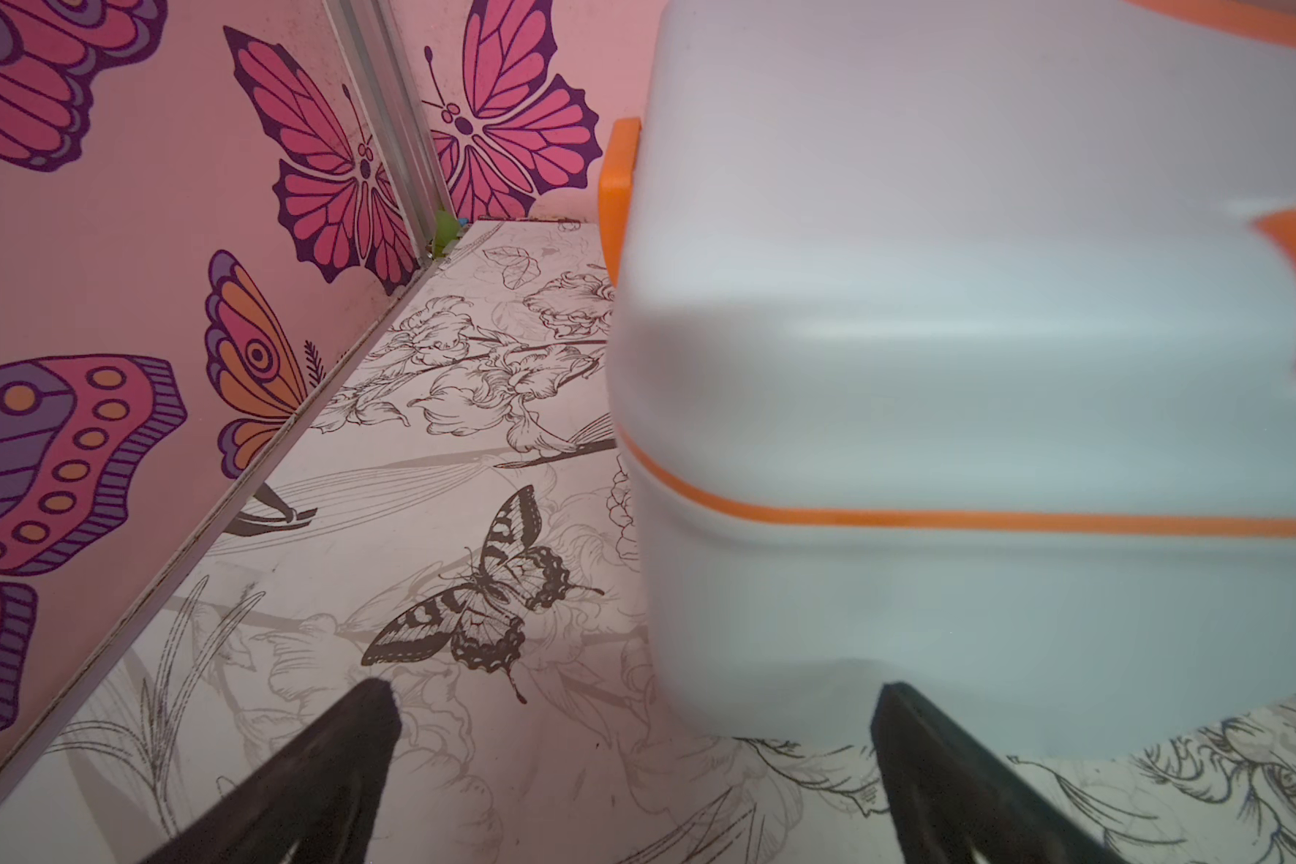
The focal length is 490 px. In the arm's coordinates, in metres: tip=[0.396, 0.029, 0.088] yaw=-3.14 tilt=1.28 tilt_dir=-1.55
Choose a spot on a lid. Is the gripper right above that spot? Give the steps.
Lid: at (965, 287)
Going straight down, the gripper lands at: (652, 807)
Offset right in the image ≈ 0.044 m
Offset up in the image ≈ 0.021 m
Image right, in the arm's axes = (cos(yaw), sin(yaw)) = (cos(-3.14), sin(-3.14)) = (-1.000, -0.002)
Image up, in the arm's axes = (-sin(yaw), cos(yaw)) = (0.002, -1.000)
Move = offset right * image right + offset up * image up = 0.044 * (-1.000, -0.002) + 0.021 * (0.002, -1.000) = (-0.044, -0.021) m
New position = tip + move = (0.396, 0.029) + (-0.044, -0.021) = (0.352, 0.008) m
Distance to move = sqrt((-0.044)^2 + (-0.021)^2) = 0.049 m
Lined up (within 0.02 m)? 0.049 >= 0.02, so no
